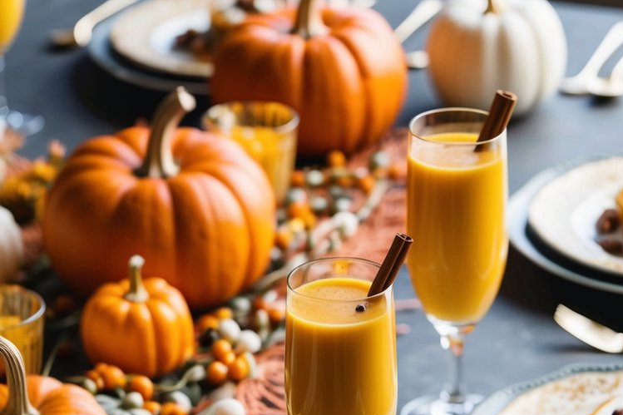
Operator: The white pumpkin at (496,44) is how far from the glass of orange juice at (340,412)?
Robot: Just about 0.72 m.
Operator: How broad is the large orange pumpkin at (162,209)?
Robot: I'd say 0.17 m.
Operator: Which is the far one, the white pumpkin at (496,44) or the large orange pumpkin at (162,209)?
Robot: I'd go with the white pumpkin.
